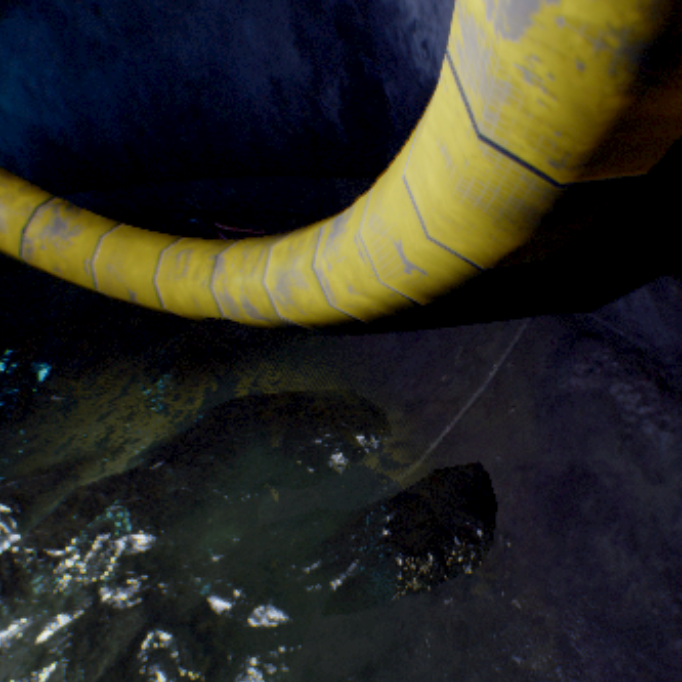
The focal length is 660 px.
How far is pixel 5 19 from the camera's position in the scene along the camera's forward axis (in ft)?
20.3

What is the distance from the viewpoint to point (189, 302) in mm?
3330

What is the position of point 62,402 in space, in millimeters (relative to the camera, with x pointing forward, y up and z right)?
(3228, -293, -1230)

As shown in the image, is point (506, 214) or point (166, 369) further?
point (166, 369)

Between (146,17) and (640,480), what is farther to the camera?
(146,17)

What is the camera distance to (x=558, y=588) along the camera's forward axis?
1.28 metres

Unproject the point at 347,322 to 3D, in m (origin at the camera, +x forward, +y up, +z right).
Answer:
(2.52, 0.06, 0.04)

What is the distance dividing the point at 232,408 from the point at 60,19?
464cm

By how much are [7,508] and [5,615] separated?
1.68 ft

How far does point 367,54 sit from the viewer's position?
3.23 meters

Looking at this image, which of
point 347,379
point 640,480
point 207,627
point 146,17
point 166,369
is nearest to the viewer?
point 640,480

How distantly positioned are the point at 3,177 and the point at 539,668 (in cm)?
370

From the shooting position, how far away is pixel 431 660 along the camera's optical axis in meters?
1.33

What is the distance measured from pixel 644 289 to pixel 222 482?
142 cm

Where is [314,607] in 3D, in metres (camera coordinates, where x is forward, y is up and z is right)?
(1.62, -0.66, -0.06)

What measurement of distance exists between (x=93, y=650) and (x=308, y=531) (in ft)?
1.88

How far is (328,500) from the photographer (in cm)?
199

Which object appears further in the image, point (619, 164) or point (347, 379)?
point (347, 379)

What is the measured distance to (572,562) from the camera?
1.30m

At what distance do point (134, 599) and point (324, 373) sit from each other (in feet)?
3.99

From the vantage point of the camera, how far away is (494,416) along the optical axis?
1843 millimetres

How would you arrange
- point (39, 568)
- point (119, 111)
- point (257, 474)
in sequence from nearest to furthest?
point (39, 568)
point (257, 474)
point (119, 111)

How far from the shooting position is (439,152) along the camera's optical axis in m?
1.24
